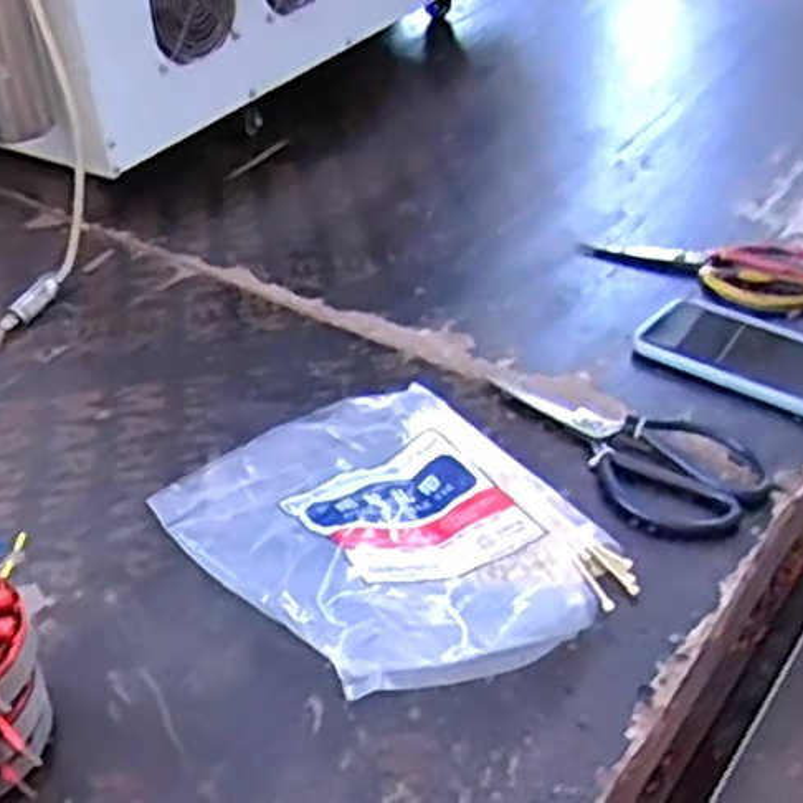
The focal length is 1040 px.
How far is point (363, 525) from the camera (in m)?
0.571
